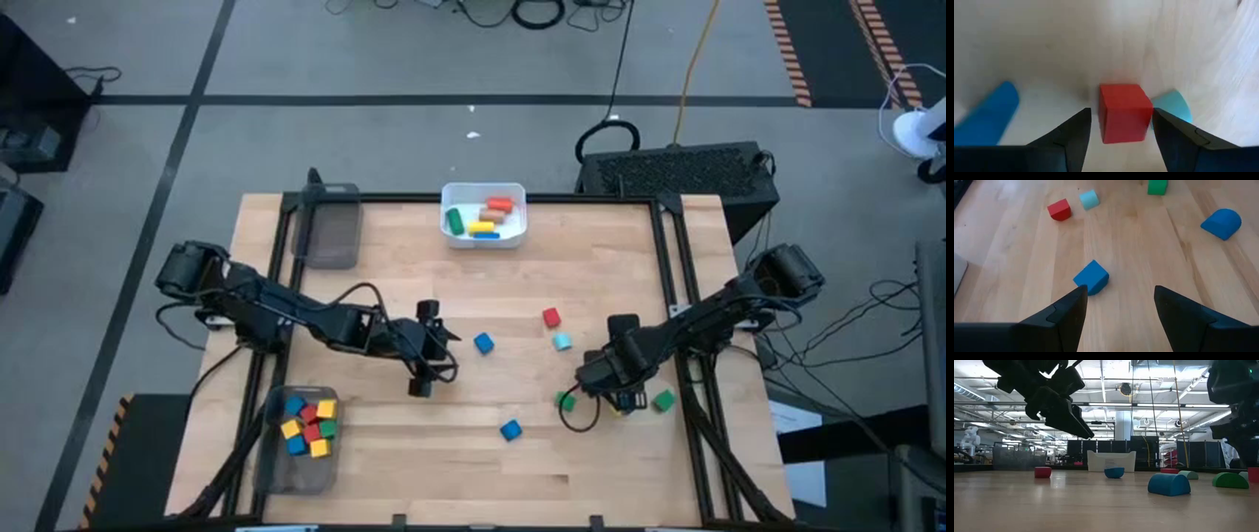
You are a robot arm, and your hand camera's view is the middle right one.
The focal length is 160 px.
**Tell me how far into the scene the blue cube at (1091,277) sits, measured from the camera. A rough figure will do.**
19 centimetres

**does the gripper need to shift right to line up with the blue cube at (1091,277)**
No

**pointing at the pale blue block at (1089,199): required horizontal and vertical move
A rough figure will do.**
Left by 4 centimetres, up by 8 centimetres

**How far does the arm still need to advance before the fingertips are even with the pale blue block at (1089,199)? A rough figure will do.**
21 centimetres

